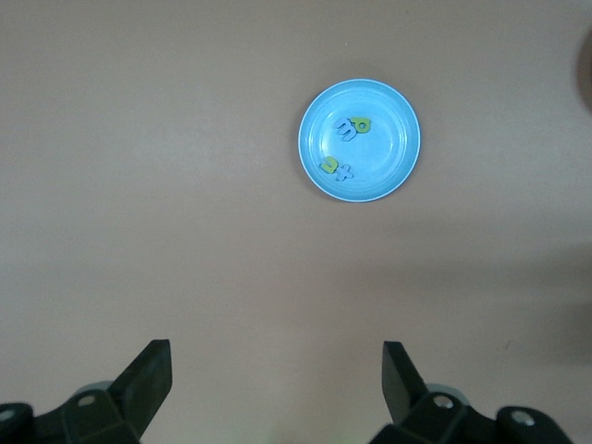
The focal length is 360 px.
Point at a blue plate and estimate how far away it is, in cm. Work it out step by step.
Position in the image: (358, 136)
Opposite edges: (359, 79), (359, 201)
Size in the image = 201 - 79 = 122 px
Actual size: about 19.9 cm
Depth = focal length * actual size / size in the image = 360 * 19.9 / 122 = 58.7 cm
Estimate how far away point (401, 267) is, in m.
0.638
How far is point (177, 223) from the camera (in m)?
0.649
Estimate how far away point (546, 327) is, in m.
0.638
